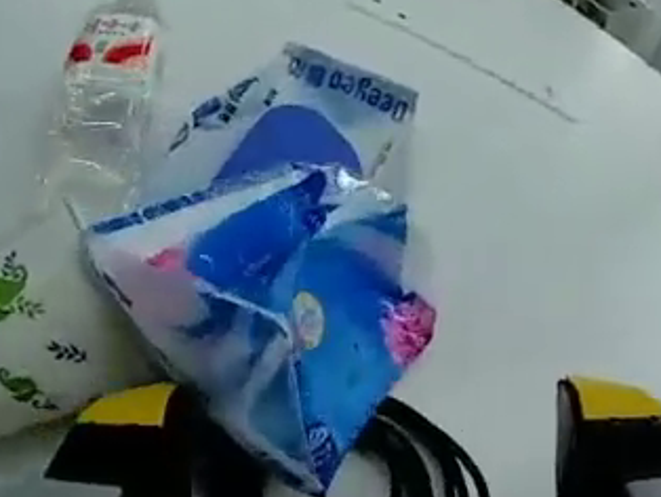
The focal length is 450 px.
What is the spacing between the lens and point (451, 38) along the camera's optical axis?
1.450ft

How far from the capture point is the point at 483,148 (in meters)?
0.340

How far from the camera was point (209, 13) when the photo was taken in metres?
0.318

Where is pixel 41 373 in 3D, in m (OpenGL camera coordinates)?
(-0.091, -0.042, -0.113)

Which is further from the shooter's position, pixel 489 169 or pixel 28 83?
pixel 489 169

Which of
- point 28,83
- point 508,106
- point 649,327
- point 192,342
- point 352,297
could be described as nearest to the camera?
point 192,342

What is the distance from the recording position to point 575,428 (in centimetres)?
7.6

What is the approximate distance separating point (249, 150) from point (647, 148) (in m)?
0.569

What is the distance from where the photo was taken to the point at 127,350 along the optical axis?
130 mm

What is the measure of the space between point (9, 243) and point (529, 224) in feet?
1.047

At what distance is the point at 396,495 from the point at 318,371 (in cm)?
7.9

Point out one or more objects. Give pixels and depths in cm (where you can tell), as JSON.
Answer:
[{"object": "bag", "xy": [285, 260]}, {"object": "worktop", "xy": [592, 217], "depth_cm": 34.5}]

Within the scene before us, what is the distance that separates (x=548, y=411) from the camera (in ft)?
0.736

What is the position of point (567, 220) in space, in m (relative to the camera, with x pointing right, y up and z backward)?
(0.194, 0.019, -0.328)

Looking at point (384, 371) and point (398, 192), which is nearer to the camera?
point (384, 371)

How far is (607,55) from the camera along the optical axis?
708 mm

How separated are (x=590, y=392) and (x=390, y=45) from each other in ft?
1.221

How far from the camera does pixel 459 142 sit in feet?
1.092
